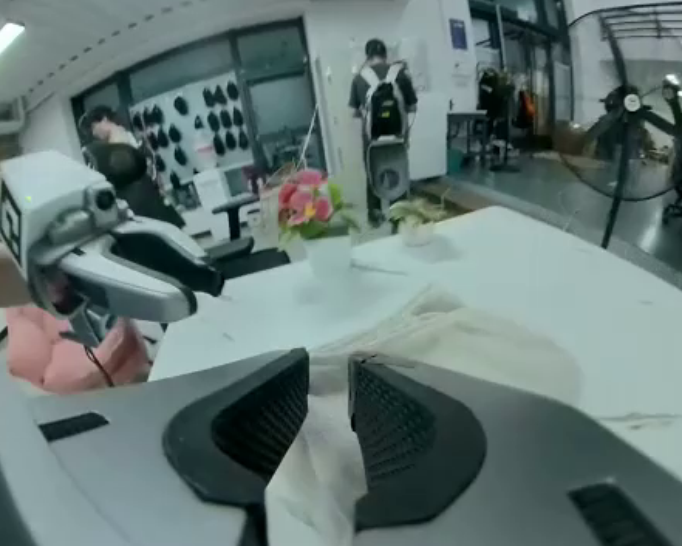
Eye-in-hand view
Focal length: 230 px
nearer of the spot at <200, 181> and the spot at <481, 223>: the spot at <481, 223>
the spot at <378, 331> camera distance: 26 cm
the spot at <410, 273> camera range: 34 cm
the spot at <361, 364> distance from the spot at <481, 223>: 46 cm
camera depth of the spot at <197, 109>: 226 cm
the spot at <361, 364> vs the spot at <209, 164> closest: the spot at <361, 364>
Euclidean distance the spot at <200, 181> to the spot at <209, 164>: 23 cm
the spot at <410, 273> → the spot at <197, 109> length: 345 cm
